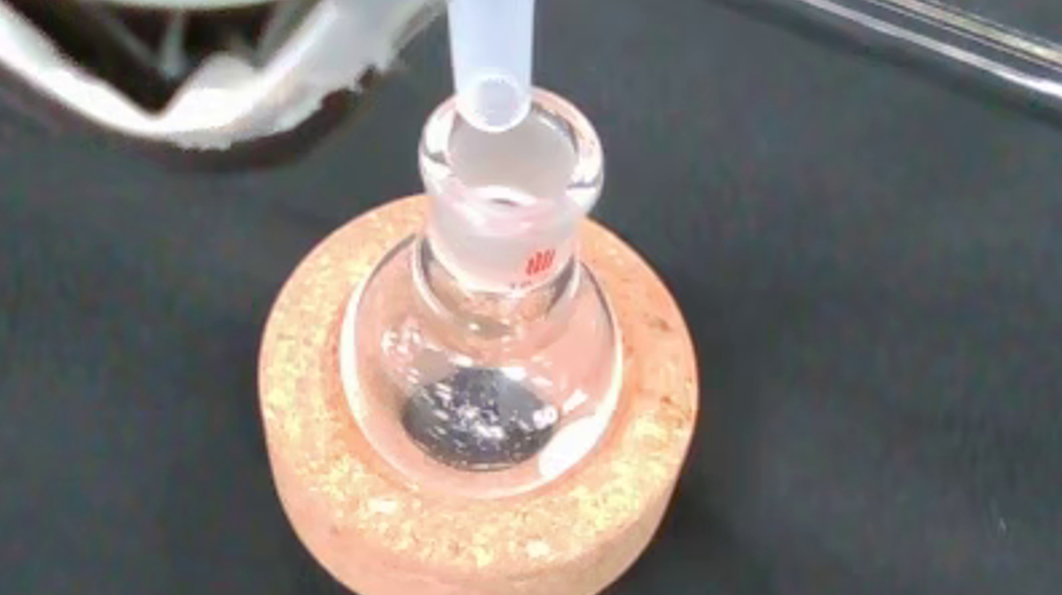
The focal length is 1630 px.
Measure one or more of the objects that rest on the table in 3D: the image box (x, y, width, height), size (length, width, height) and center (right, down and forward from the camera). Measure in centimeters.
1. clear glass tube: [341, 91, 281, 408]; [4.8, 3.4, 9.2]; [-0.8, 1.0, 28.0] cm

